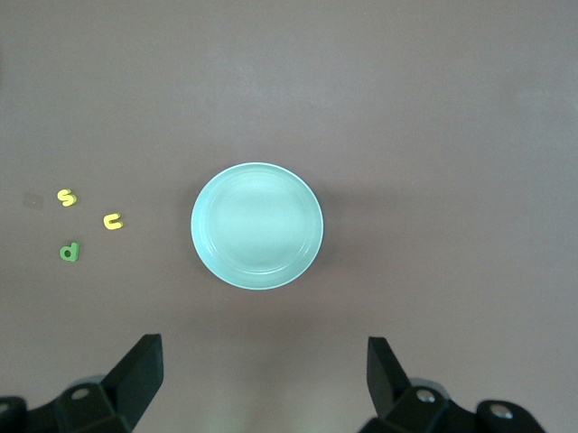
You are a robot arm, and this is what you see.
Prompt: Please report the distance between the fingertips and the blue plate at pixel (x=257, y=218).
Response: It measures 0.39 m.

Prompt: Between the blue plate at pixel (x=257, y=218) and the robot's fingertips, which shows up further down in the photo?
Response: The robot's fingertips are further down in the photo.

